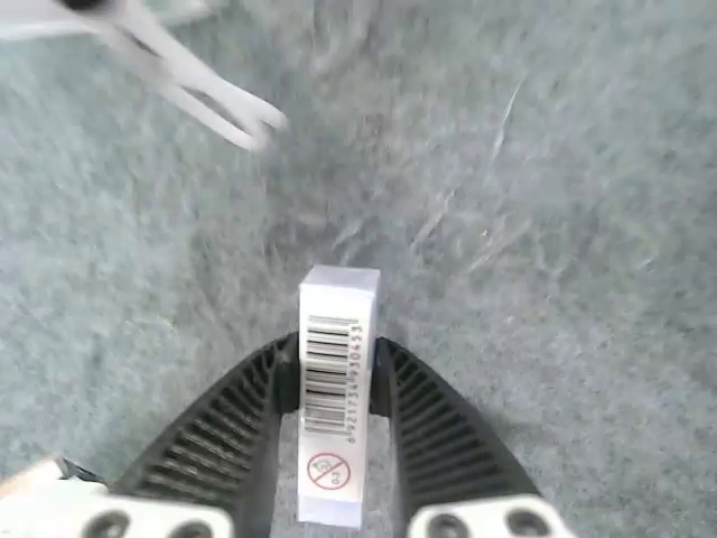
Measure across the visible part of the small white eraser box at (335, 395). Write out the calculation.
Actual span ≈ 1.7 cm
Opposite edges: (299, 393), (368, 398)
Apparent span = sqrt((368 - 299)^2 + (398 - 393)^2) = 69 px
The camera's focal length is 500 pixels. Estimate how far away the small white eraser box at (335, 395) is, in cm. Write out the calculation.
Depth = focal length * actual span / apparent span = 500 * 1.7 / 69 = 12.3 cm
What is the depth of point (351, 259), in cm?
26.6
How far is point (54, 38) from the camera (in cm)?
28.2
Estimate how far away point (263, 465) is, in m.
0.090
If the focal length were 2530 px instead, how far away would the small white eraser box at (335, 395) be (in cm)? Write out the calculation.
Depth = focal length * actual span / apparent span = 2530 * 1.7 / 69 = 62.3 cm
